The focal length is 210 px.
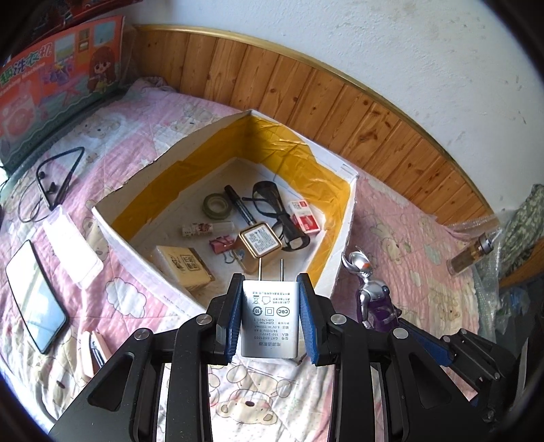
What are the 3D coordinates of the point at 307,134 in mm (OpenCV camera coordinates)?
(112, -264, 562)

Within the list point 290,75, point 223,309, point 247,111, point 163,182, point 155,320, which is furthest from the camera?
point 290,75

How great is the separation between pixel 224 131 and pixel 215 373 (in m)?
0.345

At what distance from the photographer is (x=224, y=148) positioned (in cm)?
34.6

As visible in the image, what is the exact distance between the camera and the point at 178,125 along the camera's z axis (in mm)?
425

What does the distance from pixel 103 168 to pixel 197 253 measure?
0.263 meters

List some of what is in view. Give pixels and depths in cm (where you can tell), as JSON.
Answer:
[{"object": "neckband earphone", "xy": [57, 177]}, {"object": "small amber bottle", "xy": [470, 256]}, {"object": "gold-rimmed tin", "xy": [259, 239], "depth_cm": 26.8}, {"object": "clear case", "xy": [73, 248]}, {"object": "tape roll", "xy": [216, 204], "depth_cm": 33.5}, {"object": "white plug charger", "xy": [270, 320], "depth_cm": 9.6}]

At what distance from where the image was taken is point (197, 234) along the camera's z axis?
291 millimetres

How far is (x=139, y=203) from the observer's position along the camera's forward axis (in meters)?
0.212

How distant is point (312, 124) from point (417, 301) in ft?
1.746

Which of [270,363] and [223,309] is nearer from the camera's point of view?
[223,309]

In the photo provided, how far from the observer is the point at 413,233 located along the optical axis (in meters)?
0.511

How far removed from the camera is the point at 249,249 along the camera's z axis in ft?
0.839

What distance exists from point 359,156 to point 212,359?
64.1cm

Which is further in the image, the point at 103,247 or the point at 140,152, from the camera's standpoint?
the point at 140,152

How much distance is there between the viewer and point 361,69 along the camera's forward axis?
38.0cm

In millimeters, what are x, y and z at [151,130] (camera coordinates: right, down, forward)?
(-269, -218, 388)

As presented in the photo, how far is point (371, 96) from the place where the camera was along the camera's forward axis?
424mm
